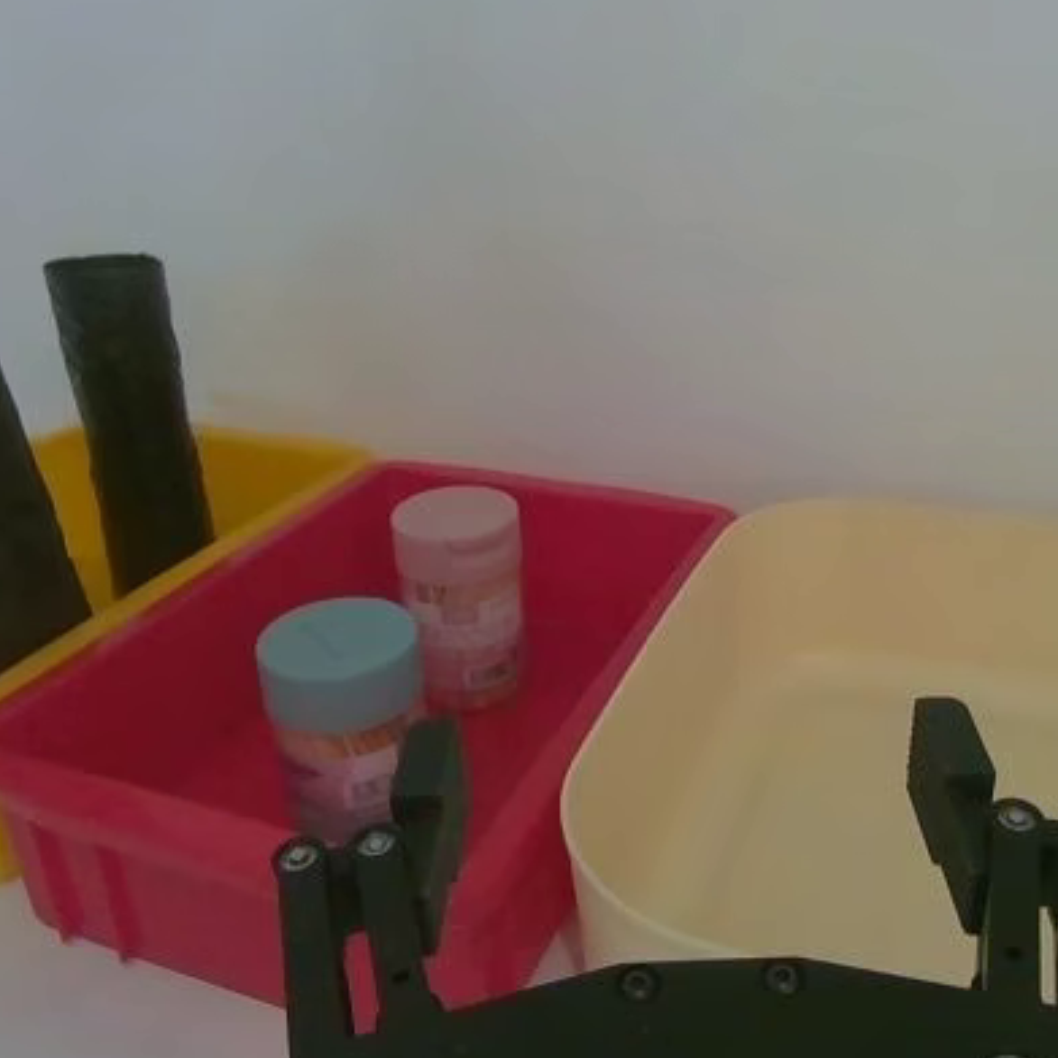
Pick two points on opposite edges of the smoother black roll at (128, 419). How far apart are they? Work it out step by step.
True size ~ 4.0 cm
Edge pixels: (86, 429), (186, 407)
Size in the image = sqrt((186 - 86)**2 + (429 - 407)**2) = 102 px
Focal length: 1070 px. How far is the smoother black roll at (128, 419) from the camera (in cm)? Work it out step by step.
Depth = focal length * true size / size in the image = 1070 * 4.0 / 102 = 42.0 cm
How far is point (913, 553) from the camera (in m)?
0.431
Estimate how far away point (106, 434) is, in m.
0.439
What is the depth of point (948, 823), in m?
0.156
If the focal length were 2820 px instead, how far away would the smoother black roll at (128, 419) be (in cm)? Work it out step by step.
Depth = focal length * true size / size in the image = 2820 * 4.0 / 102 = 110.6 cm
